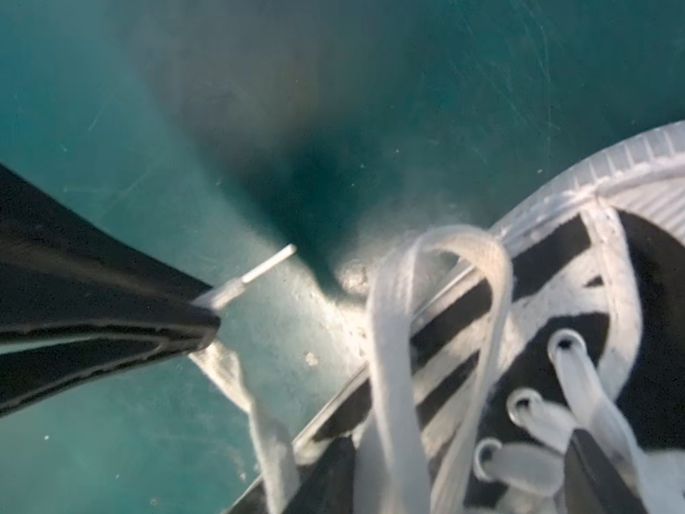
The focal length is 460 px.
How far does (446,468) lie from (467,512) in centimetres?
1.4

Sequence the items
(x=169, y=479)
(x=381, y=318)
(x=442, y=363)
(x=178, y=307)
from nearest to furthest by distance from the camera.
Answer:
(x=381, y=318) → (x=442, y=363) → (x=178, y=307) → (x=169, y=479)

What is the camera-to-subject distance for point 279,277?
7.59 inches

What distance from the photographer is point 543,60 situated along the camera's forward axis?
0.125 m

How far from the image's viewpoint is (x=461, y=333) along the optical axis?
0.365 ft

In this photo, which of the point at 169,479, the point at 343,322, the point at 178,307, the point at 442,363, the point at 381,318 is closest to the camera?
the point at 381,318

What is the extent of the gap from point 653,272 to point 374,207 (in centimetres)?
9.5

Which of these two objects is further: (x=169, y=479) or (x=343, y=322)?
(x=169, y=479)

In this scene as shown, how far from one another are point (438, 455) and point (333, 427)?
0.124 feet

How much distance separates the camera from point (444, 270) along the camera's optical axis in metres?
0.118

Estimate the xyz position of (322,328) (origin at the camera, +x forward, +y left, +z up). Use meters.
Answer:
(0.186, 0.006, -0.025)

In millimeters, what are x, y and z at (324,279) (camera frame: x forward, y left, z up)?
(182, 5, -7)

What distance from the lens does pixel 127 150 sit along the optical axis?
0.224 meters

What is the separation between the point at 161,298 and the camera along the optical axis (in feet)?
0.432

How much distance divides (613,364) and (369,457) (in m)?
0.056

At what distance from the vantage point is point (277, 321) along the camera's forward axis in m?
0.197

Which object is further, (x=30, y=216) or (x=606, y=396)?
(x=30, y=216)

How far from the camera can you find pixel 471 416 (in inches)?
4.03

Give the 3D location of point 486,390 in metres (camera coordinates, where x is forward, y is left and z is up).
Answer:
(0.106, -0.034, -0.029)

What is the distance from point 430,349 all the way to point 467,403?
15 mm

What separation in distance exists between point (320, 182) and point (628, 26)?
11.4 centimetres

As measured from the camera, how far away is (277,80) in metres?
0.178
